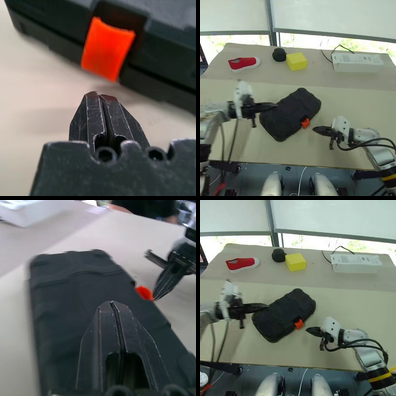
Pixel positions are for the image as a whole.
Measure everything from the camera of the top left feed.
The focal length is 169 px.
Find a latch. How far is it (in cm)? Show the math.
Position in the image: (107, 48)
Edges: (94, 73), (114, 27)
Size in pixels = √((114 - 94)² + (73 - 27)²) = 50 px
Actual size ≈ 3.5 cm
Depth = focal length · actual size / size in pixels = 169 · 3.5 / 50 = 11.8 cm
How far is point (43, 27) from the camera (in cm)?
14.2
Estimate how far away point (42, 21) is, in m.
0.140
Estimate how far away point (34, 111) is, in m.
0.121
